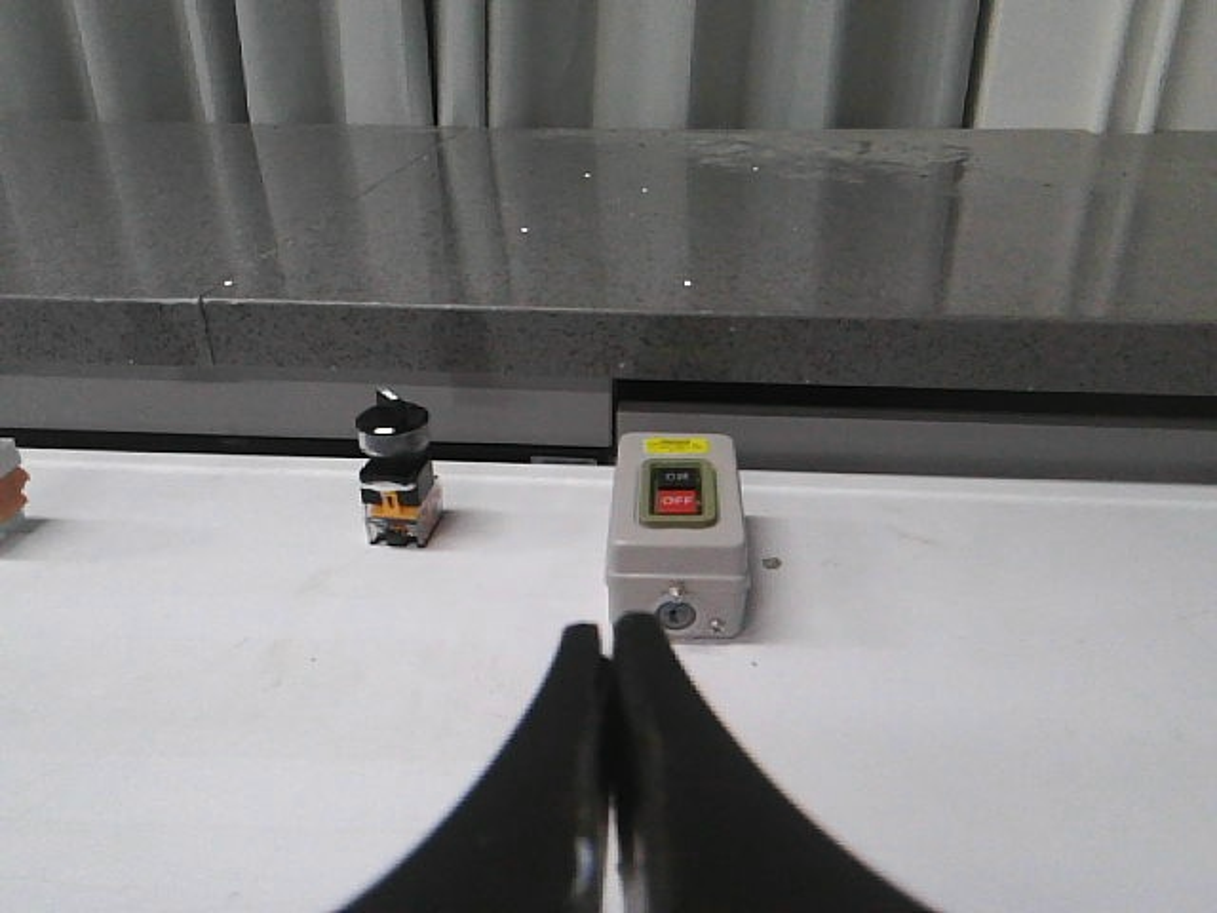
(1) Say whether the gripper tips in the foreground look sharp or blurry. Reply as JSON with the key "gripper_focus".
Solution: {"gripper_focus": "blurry"}
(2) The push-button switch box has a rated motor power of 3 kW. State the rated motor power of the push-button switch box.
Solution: 3 kW
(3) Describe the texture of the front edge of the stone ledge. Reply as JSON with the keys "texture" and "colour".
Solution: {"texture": "speckled", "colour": "grey"}
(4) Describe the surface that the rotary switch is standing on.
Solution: A flat white surface
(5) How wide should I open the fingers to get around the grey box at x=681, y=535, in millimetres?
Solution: Best guess: 56 mm.
